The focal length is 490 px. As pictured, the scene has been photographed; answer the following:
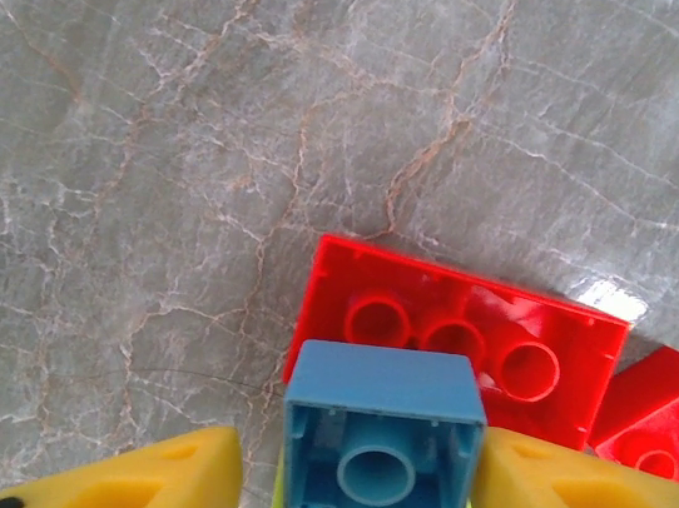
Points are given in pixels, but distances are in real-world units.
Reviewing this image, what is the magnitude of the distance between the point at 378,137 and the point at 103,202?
0.225 ft

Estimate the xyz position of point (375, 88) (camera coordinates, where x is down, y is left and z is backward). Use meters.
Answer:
(-0.039, -0.008, -0.116)

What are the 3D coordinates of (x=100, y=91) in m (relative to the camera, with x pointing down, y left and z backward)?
(-0.039, 0.057, -0.118)

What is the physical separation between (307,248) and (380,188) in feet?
0.074

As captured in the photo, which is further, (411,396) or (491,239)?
(491,239)

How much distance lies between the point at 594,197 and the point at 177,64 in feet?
0.340

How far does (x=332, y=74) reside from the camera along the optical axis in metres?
0.116

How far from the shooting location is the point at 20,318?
12.4 centimetres

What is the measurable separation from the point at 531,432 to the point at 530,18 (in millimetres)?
93

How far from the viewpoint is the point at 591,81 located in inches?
4.48

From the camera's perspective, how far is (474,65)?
0.115 meters

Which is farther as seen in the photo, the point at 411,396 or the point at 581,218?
the point at 581,218

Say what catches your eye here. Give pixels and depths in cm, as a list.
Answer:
- long red brick (454, 343): 10.4 cm
- light blue brick (378, 456): 8.6 cm

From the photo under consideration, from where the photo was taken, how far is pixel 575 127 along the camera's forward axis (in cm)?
11.5

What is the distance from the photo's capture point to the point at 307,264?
0.395ft

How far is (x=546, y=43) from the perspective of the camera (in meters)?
0.114

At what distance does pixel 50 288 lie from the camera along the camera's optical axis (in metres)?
0.123
